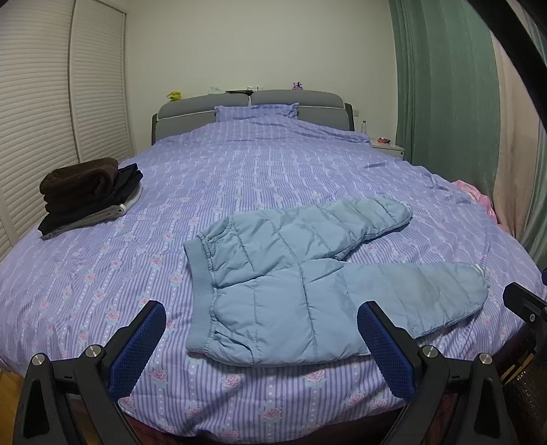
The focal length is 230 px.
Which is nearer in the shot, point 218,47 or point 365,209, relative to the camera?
point 365,209

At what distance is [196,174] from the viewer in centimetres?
78.5

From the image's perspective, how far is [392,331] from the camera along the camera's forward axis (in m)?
0.079

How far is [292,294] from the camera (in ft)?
0.955

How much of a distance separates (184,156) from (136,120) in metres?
1.654

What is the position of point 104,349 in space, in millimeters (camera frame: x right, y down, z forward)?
(-61, 46, 58)

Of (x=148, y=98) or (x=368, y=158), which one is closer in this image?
(x=368, y=158)

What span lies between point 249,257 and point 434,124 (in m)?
2.002

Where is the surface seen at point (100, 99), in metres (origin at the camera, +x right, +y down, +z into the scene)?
(-1.565, -1.184, 1.458)

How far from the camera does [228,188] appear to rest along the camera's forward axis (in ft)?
2.137

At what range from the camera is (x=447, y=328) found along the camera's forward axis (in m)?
0.252

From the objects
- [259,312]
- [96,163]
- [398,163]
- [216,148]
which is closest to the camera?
[259,312]

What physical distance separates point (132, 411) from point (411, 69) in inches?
105.07

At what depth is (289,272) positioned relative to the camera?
0.327 m

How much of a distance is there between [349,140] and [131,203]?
1545 mm

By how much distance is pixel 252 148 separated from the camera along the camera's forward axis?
111.4 centimetres

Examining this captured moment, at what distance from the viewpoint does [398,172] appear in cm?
84.8

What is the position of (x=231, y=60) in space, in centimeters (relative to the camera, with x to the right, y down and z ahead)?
(-39.5, -164.2, 189.0)

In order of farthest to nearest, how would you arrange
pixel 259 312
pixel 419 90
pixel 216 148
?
pixel 419 90
pixel 216 148
pixel 259 312

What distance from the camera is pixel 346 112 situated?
1.940 meters

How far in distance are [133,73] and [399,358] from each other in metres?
2.893

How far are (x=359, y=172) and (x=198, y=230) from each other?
0.626m

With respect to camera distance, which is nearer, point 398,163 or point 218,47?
point 398,163
